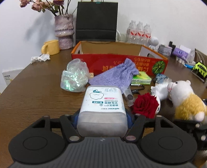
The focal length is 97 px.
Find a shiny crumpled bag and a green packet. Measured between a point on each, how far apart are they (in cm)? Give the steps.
Shiny crumpled bag: pixel (73, 78), depth ≈ 19.6 cm
Green packet: pixel (142, 78), depth ≈ 26.2 cm
Offset in the image plane ≈ 17.4 cm
Depth offset = 26.2 - 19.6 = 6.6 cm
Total distance = sqrt(offset in the image plane^2 + depth offset^2) = sqrt(17.4^2 + 6.6^2) = 18.6 cm
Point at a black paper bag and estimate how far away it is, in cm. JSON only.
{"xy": [96, 20], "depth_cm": 49.0}
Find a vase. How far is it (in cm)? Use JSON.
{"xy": [64, 32], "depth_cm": 49.5}
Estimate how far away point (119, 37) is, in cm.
63.6
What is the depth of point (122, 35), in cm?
64.1
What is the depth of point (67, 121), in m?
0.084
